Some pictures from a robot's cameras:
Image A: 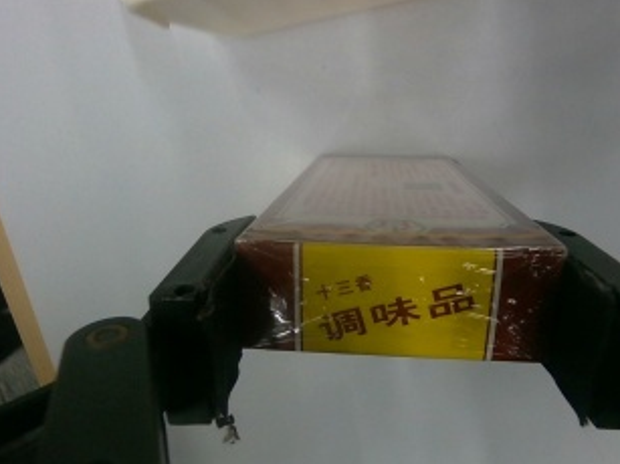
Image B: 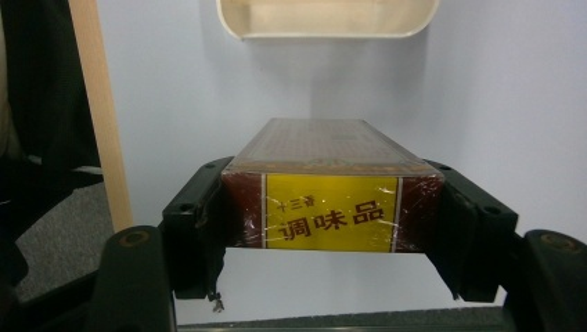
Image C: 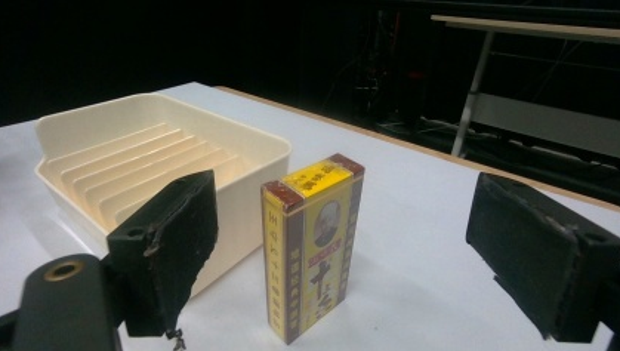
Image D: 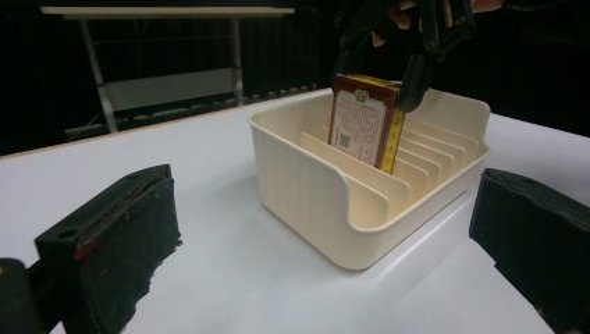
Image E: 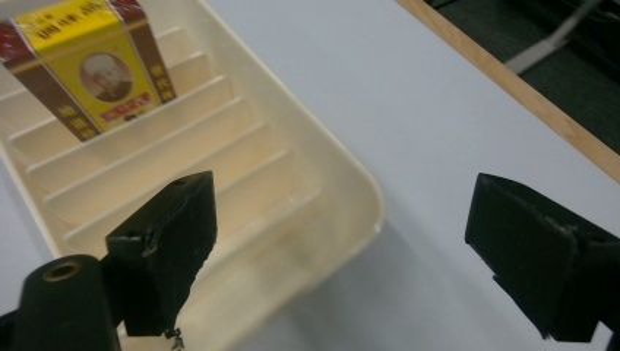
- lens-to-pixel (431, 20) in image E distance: 38.6 cm
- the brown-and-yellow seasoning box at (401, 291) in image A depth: 6.9 cm
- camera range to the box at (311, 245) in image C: 18.4 cm
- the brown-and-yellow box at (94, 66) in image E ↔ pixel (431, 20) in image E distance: 37.3 cm
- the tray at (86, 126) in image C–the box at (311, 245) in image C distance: 29.7 cm
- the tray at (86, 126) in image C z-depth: 33.8 cm
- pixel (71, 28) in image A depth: 19.8 cm
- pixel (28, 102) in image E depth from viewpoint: 19.2 cm
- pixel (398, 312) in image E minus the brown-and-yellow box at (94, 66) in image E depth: 7.2 cm
